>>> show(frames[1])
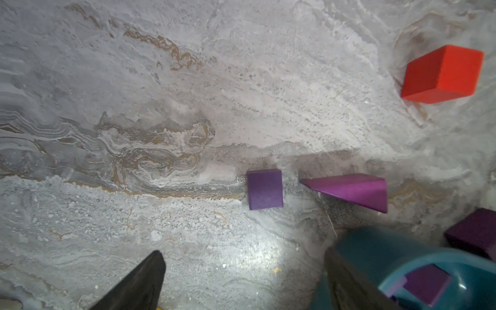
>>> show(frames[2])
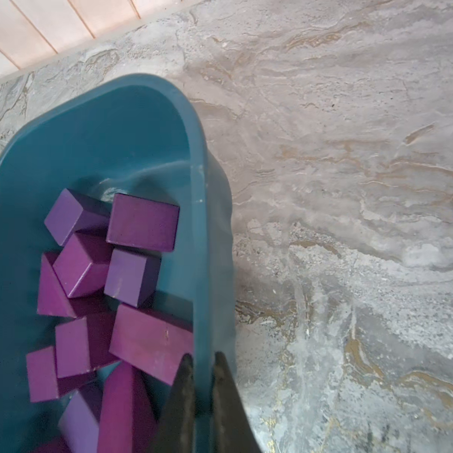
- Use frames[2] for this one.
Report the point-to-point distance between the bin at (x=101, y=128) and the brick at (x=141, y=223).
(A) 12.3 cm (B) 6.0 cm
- (B)
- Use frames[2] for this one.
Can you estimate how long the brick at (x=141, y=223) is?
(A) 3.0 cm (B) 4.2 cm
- (B)
